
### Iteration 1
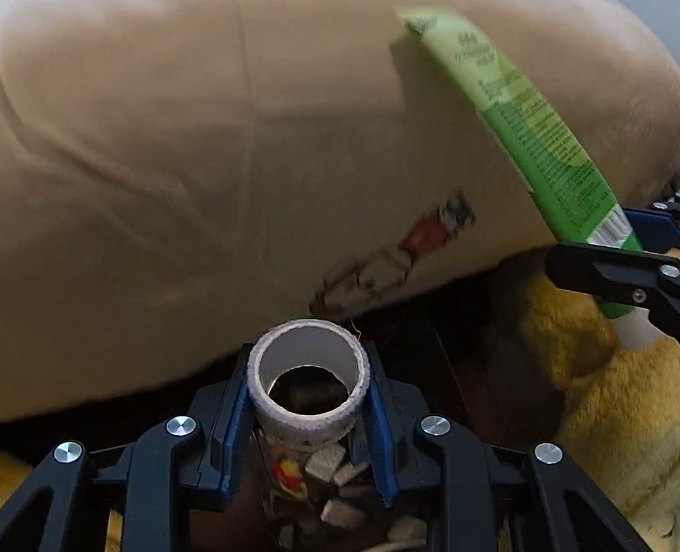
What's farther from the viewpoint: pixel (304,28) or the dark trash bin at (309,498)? The dark trash bin at (309,498).
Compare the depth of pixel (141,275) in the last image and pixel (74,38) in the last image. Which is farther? Pixel (141,275) in the last image, I'd say.

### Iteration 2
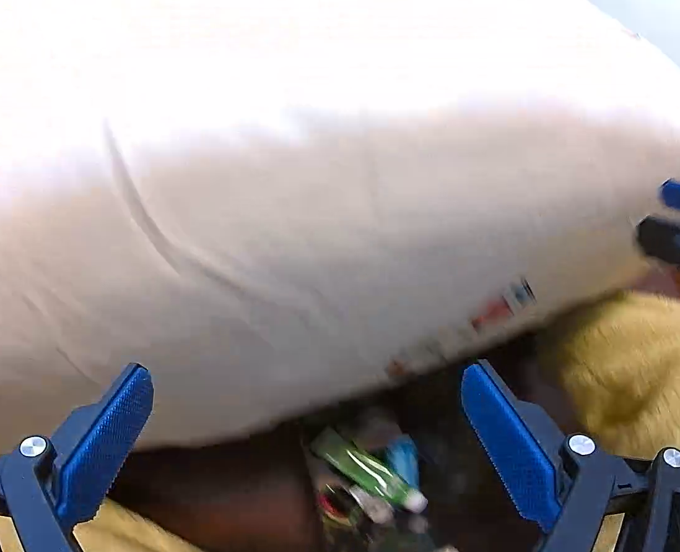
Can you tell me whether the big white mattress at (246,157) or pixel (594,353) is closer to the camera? That would be the big white mattress at (246,157).
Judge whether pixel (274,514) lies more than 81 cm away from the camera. no
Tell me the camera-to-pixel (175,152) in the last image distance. Depth: 12.0 cm.
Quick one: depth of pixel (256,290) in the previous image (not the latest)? About 18.8 cm from the camera.
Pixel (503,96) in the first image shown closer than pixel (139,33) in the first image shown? no
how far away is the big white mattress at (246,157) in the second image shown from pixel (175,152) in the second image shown Straight line: 2.6 cm.
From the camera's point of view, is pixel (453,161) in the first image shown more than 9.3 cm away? yes
